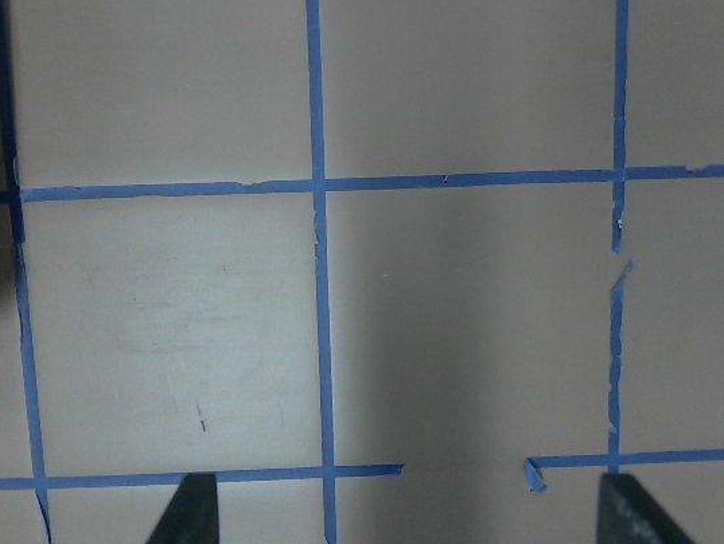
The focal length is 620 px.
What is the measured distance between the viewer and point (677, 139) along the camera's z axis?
500 millimetres

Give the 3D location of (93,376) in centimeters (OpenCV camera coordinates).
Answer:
(-22.0, 8.5, 50.9)

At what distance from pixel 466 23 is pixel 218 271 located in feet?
0.90

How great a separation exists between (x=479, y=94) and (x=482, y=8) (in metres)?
0.07

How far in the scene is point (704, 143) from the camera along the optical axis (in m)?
0.50

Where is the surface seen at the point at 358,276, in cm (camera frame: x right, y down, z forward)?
(-0.3, 0.4, 50.6)

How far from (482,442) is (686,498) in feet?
0.61

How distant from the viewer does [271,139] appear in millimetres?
490

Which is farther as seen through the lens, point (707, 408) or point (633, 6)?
point (707, 408)

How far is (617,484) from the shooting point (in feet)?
0.45

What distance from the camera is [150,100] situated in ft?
1.58

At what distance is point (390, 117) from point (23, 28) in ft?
0.95

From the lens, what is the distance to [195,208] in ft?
1.62

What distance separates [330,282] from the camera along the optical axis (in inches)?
19.91

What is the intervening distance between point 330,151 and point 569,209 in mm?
198

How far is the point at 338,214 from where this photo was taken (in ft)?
1.64

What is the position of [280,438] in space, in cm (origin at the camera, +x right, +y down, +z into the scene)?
(-6.8, 13.9, 52.1)

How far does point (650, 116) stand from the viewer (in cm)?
49.7

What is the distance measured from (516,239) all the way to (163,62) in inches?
12.22

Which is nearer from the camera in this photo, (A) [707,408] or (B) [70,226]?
(B) [70,226]
